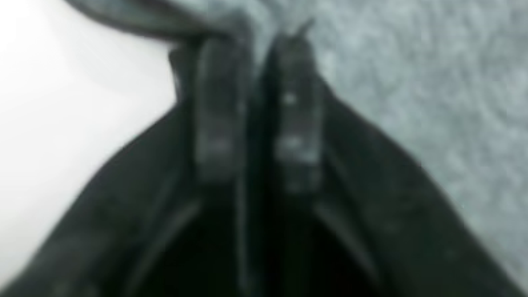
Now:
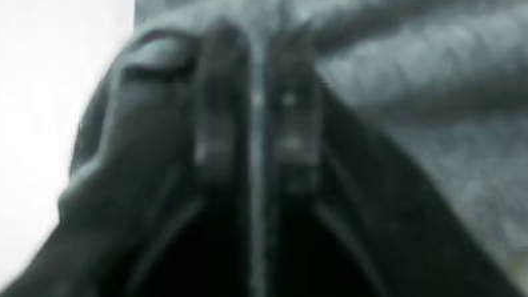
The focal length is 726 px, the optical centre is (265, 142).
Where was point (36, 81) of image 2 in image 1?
out of view
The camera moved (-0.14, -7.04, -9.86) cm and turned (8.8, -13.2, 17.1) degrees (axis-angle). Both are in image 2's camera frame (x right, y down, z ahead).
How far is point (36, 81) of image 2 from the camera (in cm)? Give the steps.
Match in image 1: out of view, so can't triangulate
Estimated depth: about 21.2 cm
